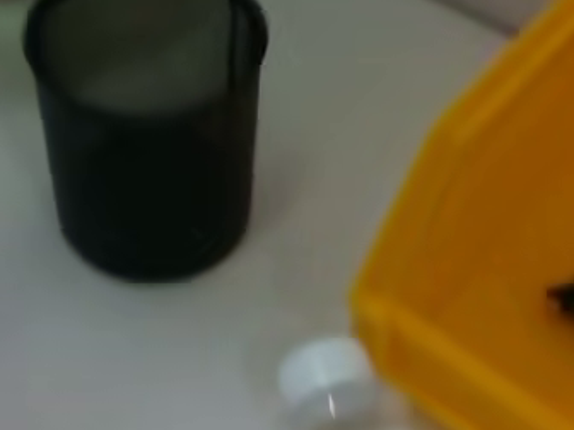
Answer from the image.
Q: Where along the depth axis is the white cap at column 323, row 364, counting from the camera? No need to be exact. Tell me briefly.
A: About 35 cm.
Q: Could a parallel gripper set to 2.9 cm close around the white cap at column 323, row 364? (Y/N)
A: Y
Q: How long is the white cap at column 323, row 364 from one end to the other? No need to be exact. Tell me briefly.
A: About 3 cm.
